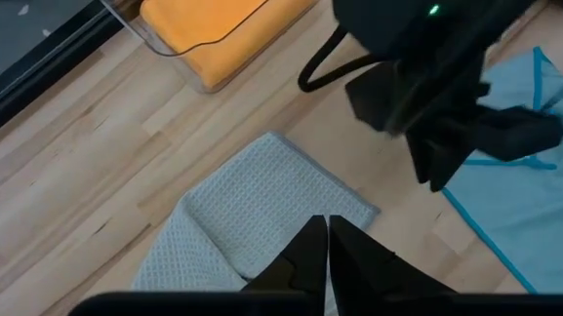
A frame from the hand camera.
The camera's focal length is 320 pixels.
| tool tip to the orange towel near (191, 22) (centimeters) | 39.6 |
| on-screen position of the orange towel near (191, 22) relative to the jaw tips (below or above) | above |
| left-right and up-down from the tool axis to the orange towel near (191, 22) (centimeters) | 15.2 left and 10.6 up |
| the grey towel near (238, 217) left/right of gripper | left |
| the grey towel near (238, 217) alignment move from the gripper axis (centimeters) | 8.4 left and 11.5 down |
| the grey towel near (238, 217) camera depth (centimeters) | 37.2 |
